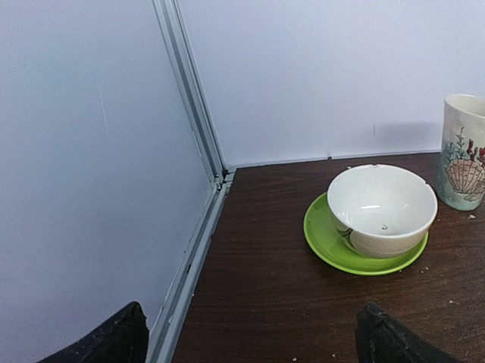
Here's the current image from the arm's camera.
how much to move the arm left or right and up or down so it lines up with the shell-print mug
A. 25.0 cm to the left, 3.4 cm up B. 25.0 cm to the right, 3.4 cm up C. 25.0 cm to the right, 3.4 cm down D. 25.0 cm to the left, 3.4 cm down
B.
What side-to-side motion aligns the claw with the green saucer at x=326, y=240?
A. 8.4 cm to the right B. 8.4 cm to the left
A.
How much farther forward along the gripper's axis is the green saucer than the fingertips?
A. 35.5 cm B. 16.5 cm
B.
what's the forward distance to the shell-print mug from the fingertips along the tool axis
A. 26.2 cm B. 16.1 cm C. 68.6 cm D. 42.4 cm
B.
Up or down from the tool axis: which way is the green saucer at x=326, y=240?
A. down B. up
A.
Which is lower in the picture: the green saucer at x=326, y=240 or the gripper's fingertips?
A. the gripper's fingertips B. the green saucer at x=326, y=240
A.
